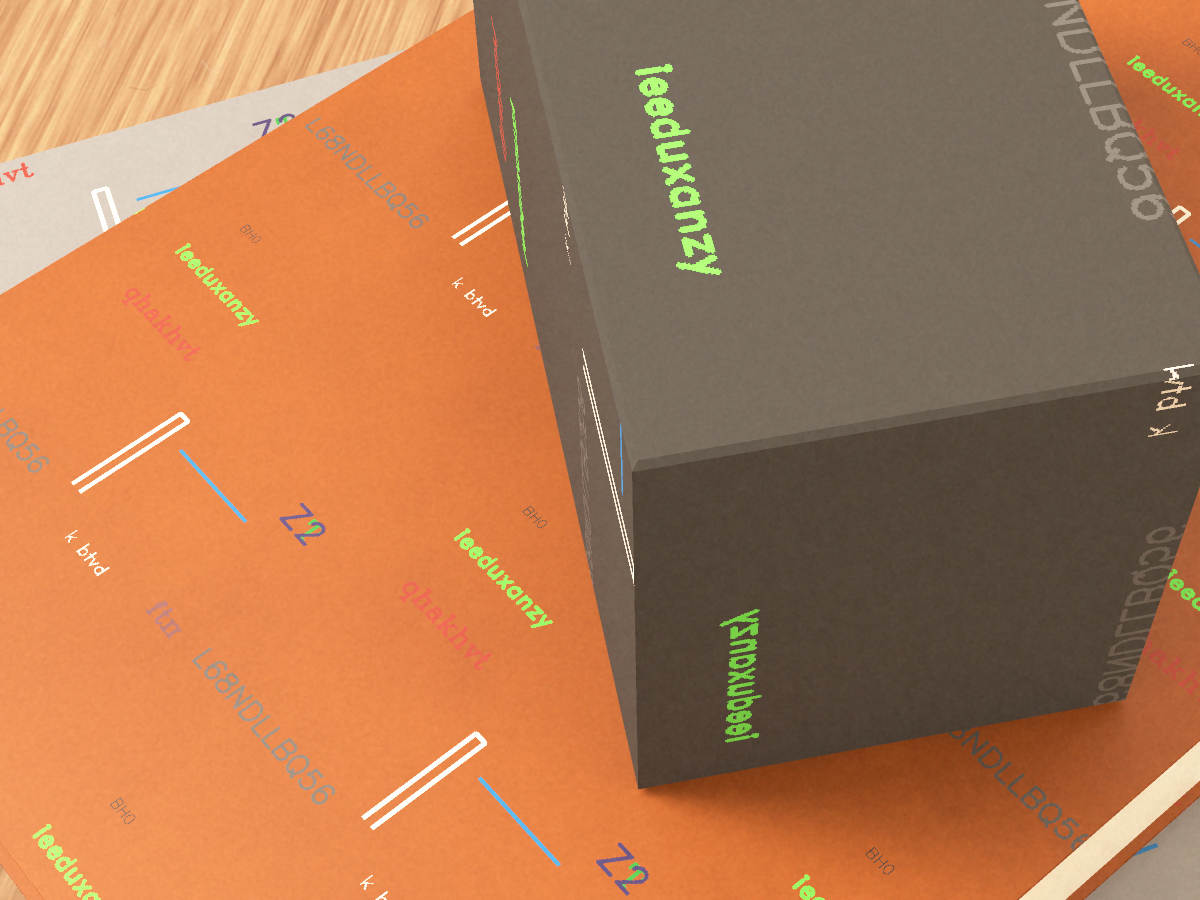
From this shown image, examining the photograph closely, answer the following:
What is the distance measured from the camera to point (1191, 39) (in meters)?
0.370

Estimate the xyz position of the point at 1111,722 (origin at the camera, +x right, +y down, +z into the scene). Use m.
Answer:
(0.067, 0.036, 0.299)

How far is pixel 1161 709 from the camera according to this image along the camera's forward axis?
0.984ft

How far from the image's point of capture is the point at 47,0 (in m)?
0.460

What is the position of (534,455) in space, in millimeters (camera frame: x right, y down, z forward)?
(-9, 1, 326)

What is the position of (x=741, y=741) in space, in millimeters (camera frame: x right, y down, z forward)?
(18, 37, 289)

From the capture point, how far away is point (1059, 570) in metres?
0.268

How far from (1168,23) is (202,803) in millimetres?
200

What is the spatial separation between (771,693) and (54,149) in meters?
0.186

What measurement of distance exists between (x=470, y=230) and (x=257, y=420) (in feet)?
0.152

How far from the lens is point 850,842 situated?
0.290 m

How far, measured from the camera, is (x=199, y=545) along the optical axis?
12.52 inches

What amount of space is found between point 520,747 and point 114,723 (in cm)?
5.4

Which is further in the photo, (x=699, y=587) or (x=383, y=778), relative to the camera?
(x=383, y=778)

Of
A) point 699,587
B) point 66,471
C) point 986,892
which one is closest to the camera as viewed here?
point 699,587

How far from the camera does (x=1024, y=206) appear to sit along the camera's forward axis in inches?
9.94

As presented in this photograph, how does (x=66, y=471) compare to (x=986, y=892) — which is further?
(x=66, y=471)

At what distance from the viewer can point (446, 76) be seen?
36.9 centimetres

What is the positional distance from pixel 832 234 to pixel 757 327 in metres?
0.016

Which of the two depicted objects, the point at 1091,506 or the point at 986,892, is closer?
the point at 1091,506

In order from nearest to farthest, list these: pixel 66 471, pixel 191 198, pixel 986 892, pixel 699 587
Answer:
pixel 699 587
pixel 986 892
pixel 66 471
pixel 191 198

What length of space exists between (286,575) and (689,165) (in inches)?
3.67

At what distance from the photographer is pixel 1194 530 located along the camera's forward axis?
12.43 inches
